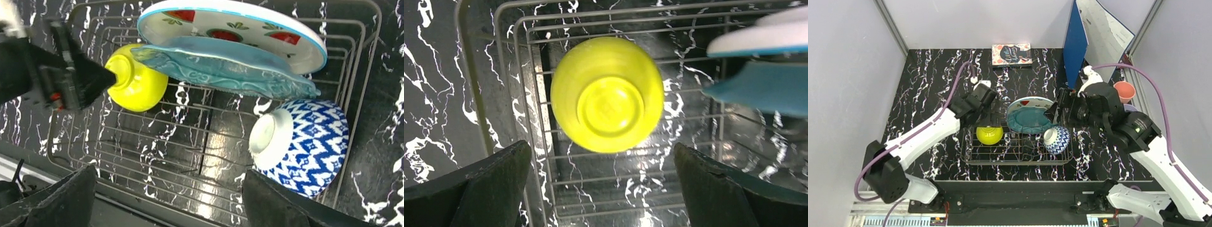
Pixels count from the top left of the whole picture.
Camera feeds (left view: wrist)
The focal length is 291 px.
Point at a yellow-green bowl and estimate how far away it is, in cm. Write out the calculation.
Position in the image: (141, 83)
Edges: (112, 54), (154, 106)
Span in the image = √((154 - 112)² + (106 - 54)²) = 67 px
Real span ≈ 10.1 cm
Depth = focal length · real span / span in the image = 291 · 10.1 / 67 = 43.9 cm
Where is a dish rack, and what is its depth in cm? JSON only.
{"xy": [369, 37], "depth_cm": 35.1}
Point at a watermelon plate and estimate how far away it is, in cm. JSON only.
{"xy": [226, 26], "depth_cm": 29.1}
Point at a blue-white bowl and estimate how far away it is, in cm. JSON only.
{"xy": [304, 146], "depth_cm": 27.2}
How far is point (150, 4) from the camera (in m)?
0.508
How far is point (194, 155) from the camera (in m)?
0.462
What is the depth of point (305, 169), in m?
0.273
